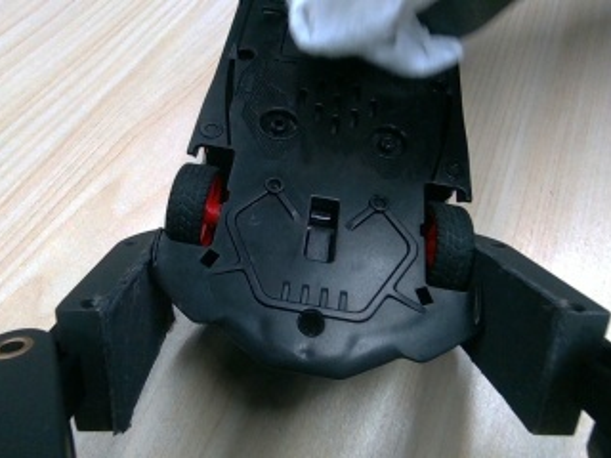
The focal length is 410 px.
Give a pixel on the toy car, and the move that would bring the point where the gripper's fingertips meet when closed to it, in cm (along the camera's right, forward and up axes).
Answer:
(325, 229), offset (0.3, -3.1, 0.6)

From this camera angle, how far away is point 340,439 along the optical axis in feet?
0.317

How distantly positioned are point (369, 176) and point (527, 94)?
0.104 meters

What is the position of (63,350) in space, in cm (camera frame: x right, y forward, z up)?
(-3.8, 6.1, -1.9)

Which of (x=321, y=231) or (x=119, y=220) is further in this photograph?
(x=119, y=220)

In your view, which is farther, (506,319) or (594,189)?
(594,189)

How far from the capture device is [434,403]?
101 mm

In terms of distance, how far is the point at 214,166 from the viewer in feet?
0.281

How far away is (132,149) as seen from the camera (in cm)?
14.4

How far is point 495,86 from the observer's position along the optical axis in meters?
0.158

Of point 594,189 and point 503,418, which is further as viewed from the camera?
point 594,189

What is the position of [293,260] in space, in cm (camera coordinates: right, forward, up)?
(-0.2, 7.7, -0.6)

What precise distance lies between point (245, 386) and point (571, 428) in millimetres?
67

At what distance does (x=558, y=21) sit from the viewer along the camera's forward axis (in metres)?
0.177

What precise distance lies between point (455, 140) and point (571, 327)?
44 millimetres

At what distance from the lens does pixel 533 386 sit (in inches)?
2.76

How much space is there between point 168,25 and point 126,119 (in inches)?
2.35

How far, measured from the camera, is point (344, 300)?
0.075 meters
